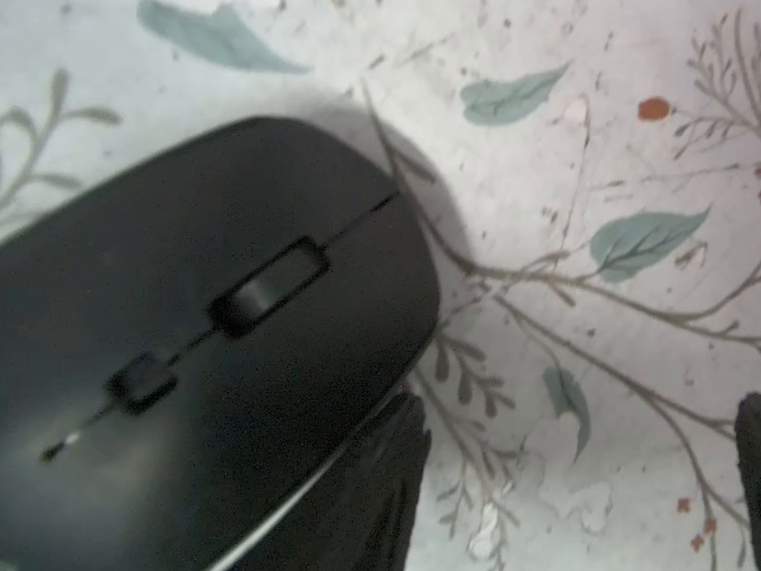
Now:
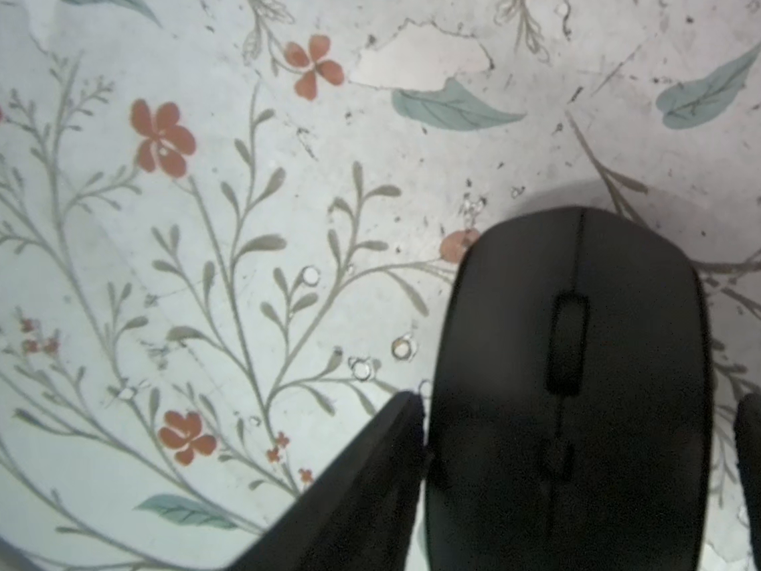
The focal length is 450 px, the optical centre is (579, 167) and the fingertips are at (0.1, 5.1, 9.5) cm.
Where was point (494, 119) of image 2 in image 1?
[272, 65]
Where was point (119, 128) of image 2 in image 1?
out of view
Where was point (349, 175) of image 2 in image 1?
[46, 83]
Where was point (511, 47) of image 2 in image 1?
out of view
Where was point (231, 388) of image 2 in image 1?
out of view
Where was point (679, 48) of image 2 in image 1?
[492, 46]
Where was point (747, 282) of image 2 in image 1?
[518, 291]
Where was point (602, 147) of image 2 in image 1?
[394, 125]
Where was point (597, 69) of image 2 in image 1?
[404, 43]
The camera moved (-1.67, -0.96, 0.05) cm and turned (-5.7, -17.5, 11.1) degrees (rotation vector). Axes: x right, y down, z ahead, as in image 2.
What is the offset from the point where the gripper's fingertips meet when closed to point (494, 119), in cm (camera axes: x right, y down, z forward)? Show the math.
Same point in image 1: (272, 65)
Lens distortion: small
Without the rotation = (272, 65) rotated by (5.7, 17.5, -11.1) degrees = (423, 77)
Disparity in x = 423 − 494 = -71 px
Pixels from centre = 423 − 579 = -156 px
Depth = (focal length × move right − pixels from centre × move ahead) ÷ disparity = (450 × (-1.67) − (-156) × 0.05) ÷ (-71) = (-751.5 − (-7.8)) ÷ (-71) = -743.7 ÷ (-71) = 10.5 cm
Right of the camera = (x − centre x) × depth ÷ focal length = (494 − 579) × 10.5 ÷ 450 = -2.0 cm
Down from the camera = (y − centre y) × depth ÷ focal length = (119 − 167) × 10.5 ÷ 450 = -1.1 cm
Offset = (right, down, depth) − fingertips = (-2.0, -1.1, 10.5) − (0.1, 5.1, 9.5) = (-2.1, -6.2, 1.0) cm
Is that point where the fingertips would close? no
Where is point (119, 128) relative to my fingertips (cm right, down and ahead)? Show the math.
Same point in image 1: out of view, so can't triangulate
Estimated depth ≈ 11.7 cm
Right of the camera = (x − centre x) × depth ÷ focal length = (119 − 579) × 11.7 ÷ 450 = -12.0 cm
Down from the camera = (y − centre y) × depth ÷ focal length = (128 − 167) × 11.7 ÷ 450 = -1.0 cm
Offset = (right, down, depth) − fingertips = (-12.0, -1.0, 11.7) − (0.1, 5.1, 9.5) = (-12.1, -6.1, 2.2) cm
Is that point where the fingertips would close? no
